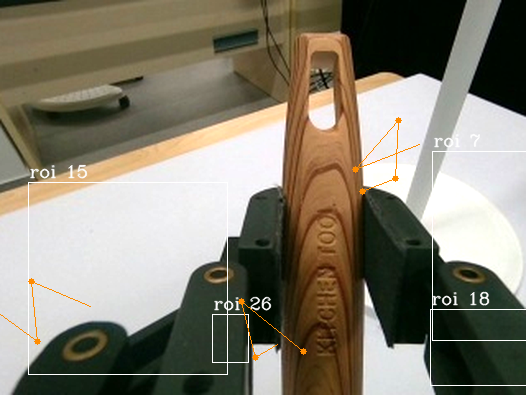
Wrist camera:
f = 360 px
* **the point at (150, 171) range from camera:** 44.6 centimetres
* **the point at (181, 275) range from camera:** 32.3 centimetres
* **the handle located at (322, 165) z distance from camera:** 9.6 centimetres
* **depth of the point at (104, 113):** 200.1 centimetres
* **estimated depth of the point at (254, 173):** 43.6 centimetres
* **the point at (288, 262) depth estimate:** 9.6 centimetres
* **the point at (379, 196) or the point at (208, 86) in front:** the point at (379, 196)
